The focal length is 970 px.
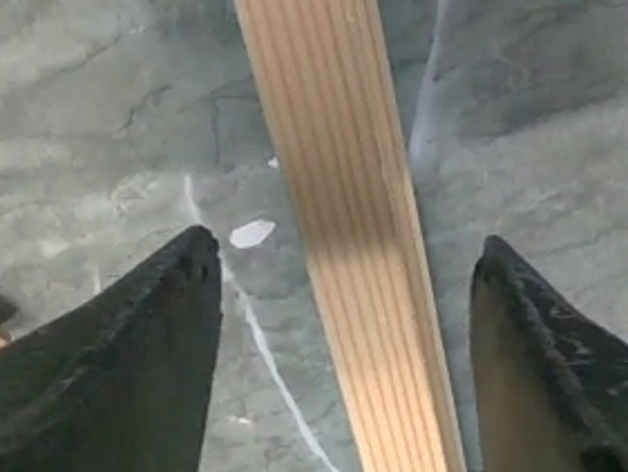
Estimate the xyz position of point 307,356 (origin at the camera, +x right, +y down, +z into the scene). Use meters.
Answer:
(-0.001, 0.023, 0.194)

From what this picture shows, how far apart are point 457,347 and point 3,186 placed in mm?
92

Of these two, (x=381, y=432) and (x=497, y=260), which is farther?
(x=381, y=432)

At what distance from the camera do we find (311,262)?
0.506ft

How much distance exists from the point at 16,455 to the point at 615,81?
0.124 m

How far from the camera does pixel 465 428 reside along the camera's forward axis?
0.210 metres

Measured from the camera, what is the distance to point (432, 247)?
18.1 centimetres

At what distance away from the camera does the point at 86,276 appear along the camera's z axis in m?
0.175

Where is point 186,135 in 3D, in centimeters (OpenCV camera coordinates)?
(-2.1, -1.7, 16.0)

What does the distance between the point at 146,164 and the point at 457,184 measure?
2.15 inches

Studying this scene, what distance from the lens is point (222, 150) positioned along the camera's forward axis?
0.535 ft

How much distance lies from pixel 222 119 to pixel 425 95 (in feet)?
0.112

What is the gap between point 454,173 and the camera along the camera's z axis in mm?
171

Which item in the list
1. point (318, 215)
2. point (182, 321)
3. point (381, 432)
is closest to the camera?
point (182, 321)

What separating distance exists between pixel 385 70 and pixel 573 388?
2.75 inches

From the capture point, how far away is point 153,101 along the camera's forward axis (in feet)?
0.512

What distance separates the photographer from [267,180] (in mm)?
167

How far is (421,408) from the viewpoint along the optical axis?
6.87 inches

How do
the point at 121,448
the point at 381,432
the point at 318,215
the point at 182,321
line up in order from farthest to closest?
the point at 381,432
the point at 318,215
the point at 182,321
the point at 121,448

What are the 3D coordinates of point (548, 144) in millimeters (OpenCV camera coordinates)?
(42, -16, 169)

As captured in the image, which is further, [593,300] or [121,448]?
[593,300]

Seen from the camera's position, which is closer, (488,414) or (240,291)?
(488,414)

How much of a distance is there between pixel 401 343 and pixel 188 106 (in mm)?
53
